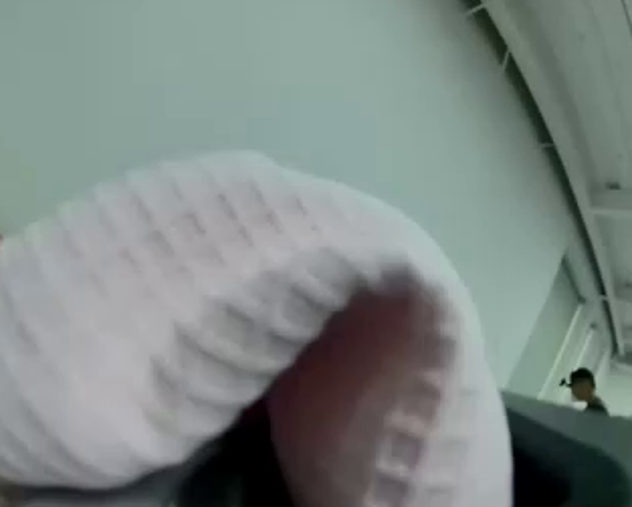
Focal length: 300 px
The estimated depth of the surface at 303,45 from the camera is 937 millimeters.
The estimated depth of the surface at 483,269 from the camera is 1534 millimeters.
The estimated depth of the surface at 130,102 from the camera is 788 millimeters.
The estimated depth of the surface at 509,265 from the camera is 1643 millimeters.
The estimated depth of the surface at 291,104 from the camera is 970 millimeters.
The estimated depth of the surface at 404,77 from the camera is 1108 millimeters.
